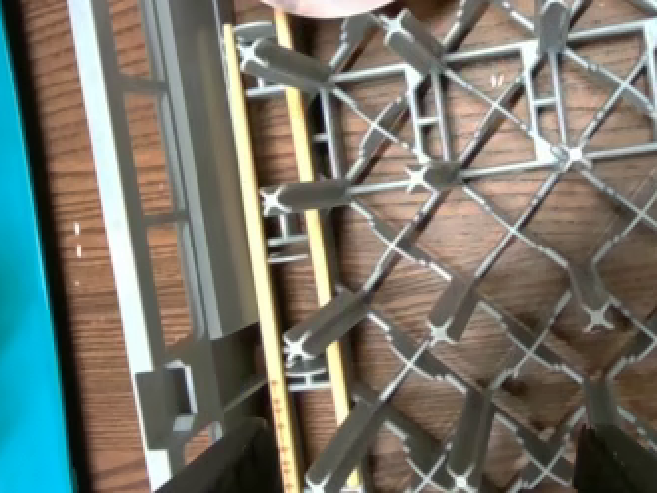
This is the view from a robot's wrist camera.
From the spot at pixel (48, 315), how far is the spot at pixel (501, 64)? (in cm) About 27.1 cm.
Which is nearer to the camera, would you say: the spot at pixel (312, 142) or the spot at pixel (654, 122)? The spot at pixel (654, 122).
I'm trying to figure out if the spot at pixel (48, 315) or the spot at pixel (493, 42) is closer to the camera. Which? The spot at pixel (493, 42).
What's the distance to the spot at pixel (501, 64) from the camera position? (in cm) About 28.0 cm.
